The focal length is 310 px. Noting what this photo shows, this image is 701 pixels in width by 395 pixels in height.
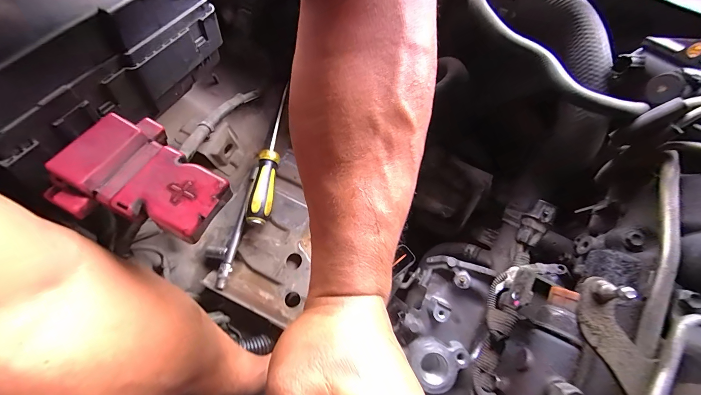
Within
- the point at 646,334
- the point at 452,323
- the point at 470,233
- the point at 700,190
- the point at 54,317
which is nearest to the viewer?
the point at 54,317

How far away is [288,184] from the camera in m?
0.442

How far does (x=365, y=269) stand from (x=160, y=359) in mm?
164

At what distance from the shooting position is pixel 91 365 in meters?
0.178

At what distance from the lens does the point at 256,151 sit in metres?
0.452

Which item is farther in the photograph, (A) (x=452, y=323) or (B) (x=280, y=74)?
(B) (x=280, y=74)

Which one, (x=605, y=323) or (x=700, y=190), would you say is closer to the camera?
(x=605, y=323)

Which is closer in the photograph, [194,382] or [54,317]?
[54,317]

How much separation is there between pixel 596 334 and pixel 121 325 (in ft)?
0.950

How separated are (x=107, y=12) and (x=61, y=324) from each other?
21.7 cm

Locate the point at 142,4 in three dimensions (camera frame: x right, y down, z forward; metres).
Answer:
(-0.169, -0.156, 0.249)

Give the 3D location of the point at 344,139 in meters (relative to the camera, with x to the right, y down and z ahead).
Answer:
(-0.003, -0.034, 0.182)

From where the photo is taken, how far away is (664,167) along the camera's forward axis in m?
0.244

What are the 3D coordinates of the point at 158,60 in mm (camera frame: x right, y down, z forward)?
(-174, -124, 279)

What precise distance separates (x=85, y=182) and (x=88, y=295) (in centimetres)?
7.0

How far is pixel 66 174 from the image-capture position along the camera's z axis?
7.48 inches

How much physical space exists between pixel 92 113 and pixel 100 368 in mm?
194

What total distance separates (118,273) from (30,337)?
0.062 m

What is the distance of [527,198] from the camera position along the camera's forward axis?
373 mm

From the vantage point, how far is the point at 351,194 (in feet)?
0.605

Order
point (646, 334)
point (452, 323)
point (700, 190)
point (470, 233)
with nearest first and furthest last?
point (646, 334)
point (700, 190)
point (452, 323)
point (470, 233)

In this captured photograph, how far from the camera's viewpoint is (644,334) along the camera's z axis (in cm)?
19.9

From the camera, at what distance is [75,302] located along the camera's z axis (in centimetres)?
18.1
